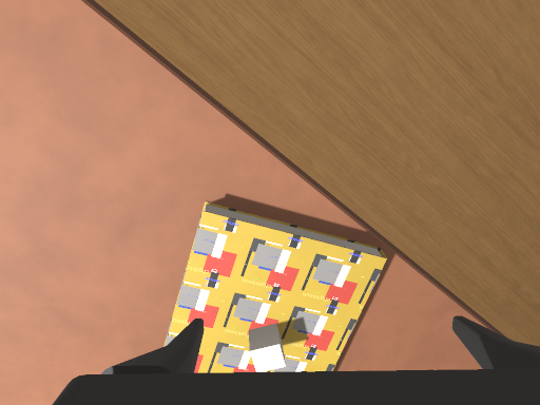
* **wrist-cam end effector alignment to the surface at column 212, row 104:** Left by 2.6 inches / up by 3.9 inches.
* **TCP correction for the block seen at column 266, row 348:** Left by 1.0 inches / down by 4.2 inches.
* **tool tip to the book seen at column 271, row 289:** 7.3 inches.
* **the surface at column 378, row 357 lateral displacement from the jaws:** Right by 3.7 inches.
